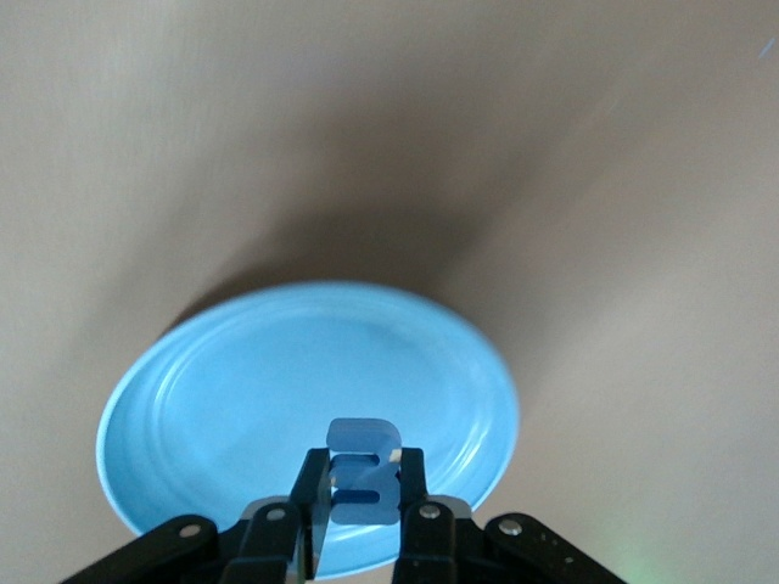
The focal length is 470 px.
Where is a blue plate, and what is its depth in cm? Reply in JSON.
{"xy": [212, 420], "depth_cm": 23.0}
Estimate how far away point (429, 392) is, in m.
0.241
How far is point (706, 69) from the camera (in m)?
0.198
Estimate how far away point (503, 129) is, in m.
0.194
